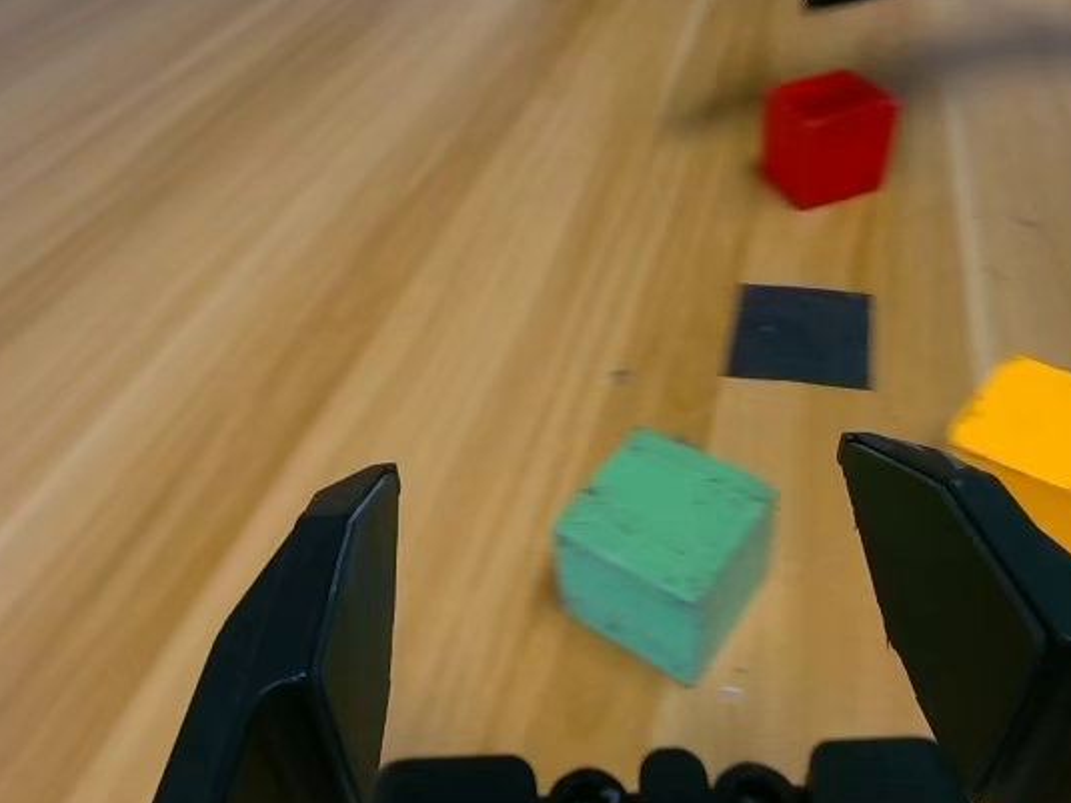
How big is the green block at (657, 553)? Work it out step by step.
Actual span ≈ 5.3 cm
Opposite edges: (607, 637), (714, 458)
Span in pixels = √((714 - 607)² + (637 - 458)²) = 209 px
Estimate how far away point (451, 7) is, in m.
0.582
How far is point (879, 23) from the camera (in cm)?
46.1
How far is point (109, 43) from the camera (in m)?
0.620
